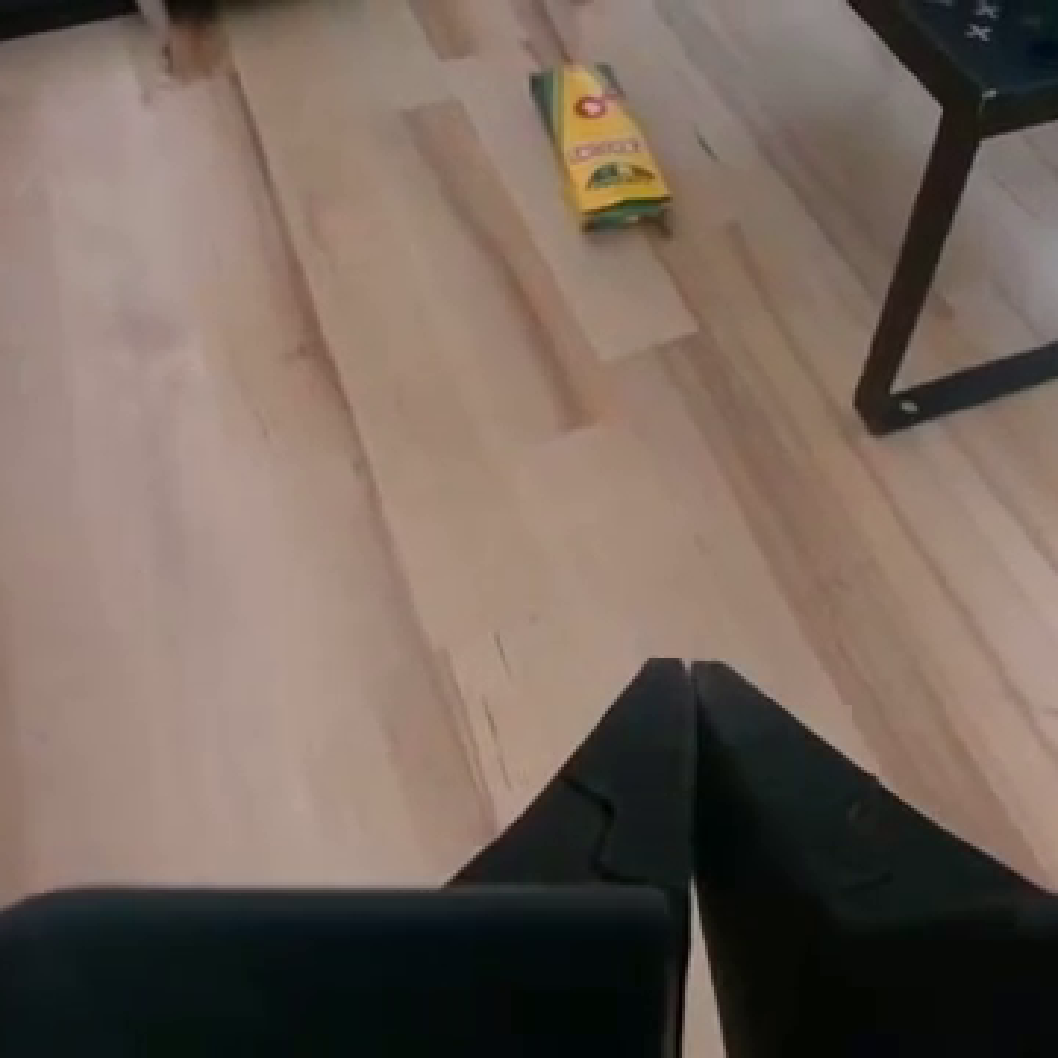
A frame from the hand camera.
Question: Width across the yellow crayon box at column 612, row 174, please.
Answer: Maybe 3.6 centimeters.

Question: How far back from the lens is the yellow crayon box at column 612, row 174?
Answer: 39.2 centimeters from the camera.

